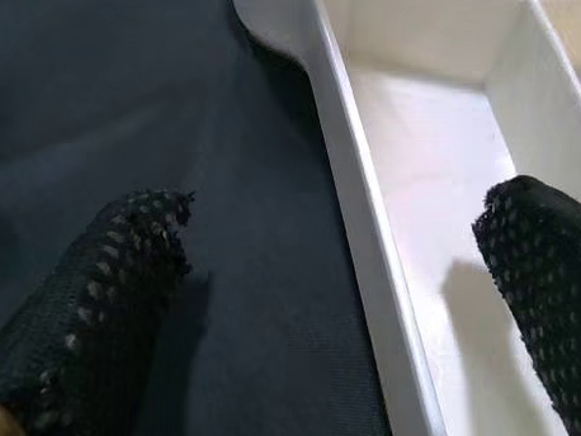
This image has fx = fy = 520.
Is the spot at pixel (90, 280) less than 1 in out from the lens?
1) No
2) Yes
1
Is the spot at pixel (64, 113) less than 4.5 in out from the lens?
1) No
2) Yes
1
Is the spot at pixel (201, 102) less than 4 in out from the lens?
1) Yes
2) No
2
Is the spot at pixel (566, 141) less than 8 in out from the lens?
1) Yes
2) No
1
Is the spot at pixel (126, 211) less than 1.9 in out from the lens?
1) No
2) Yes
1
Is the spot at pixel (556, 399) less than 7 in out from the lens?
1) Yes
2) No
1
